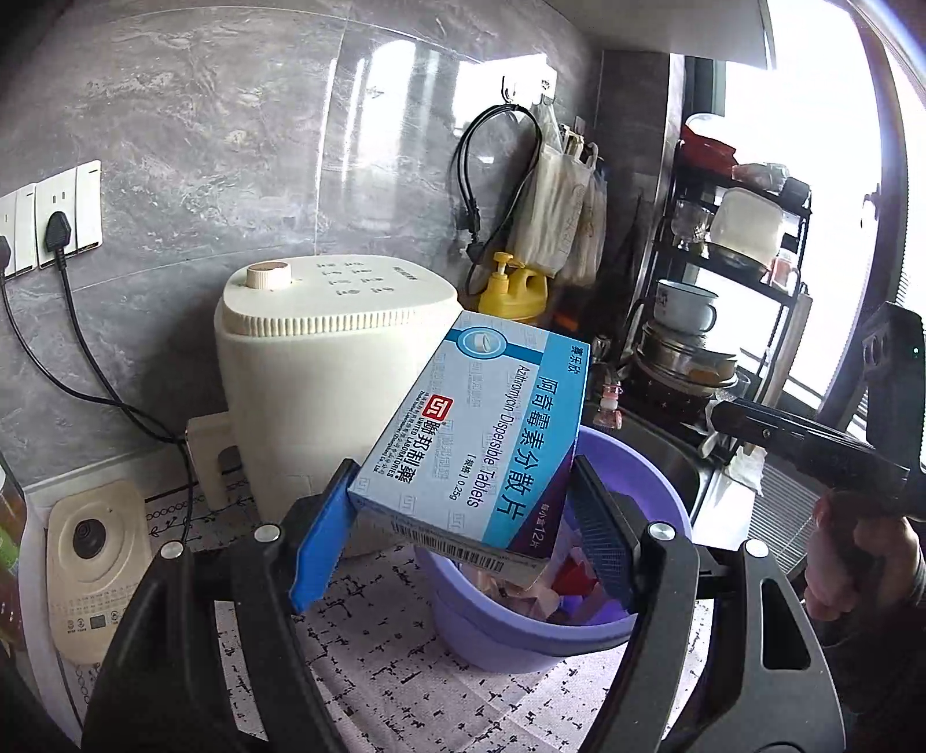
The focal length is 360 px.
Edge to edge, the medicine box at [481, 439] spans 0.060 m.
The distance from the camera to the medicine box at [481, 439] comes out to 0.114 m.
Of the white appliance at [325, 371] and the purple bin at [521, 632], the lower depth value goes to the purple bin.
